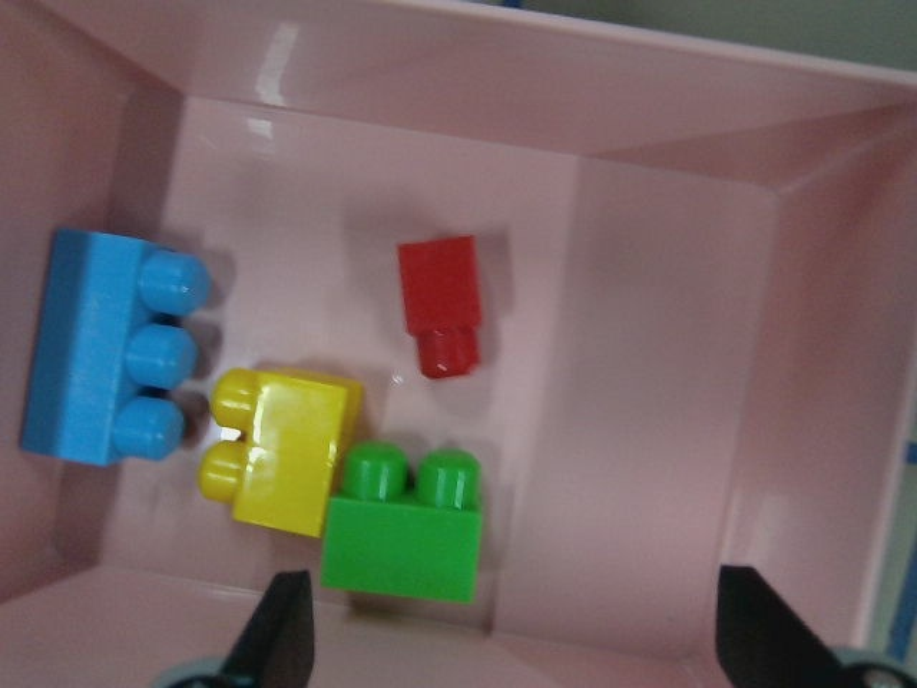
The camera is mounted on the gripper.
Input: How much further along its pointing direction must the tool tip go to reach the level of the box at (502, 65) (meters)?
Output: About 0.075 m.
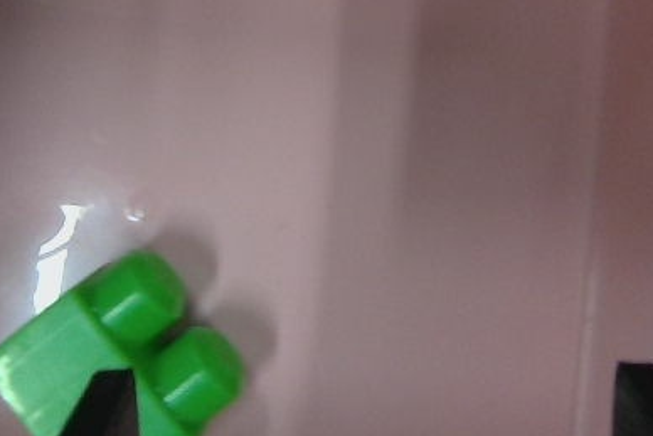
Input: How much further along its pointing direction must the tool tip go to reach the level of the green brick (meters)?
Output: About 0.077 m.
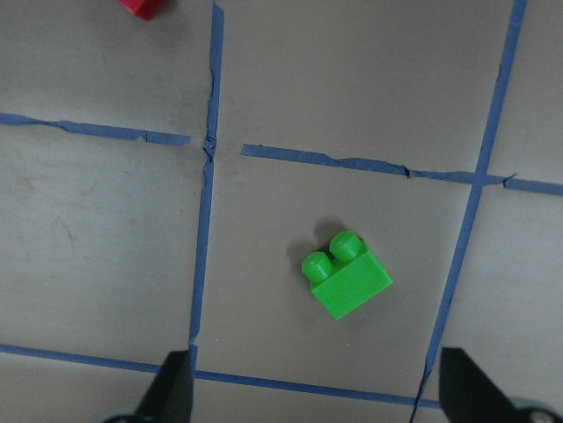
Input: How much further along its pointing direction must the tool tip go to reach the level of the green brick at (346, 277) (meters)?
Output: About 0.194 m.
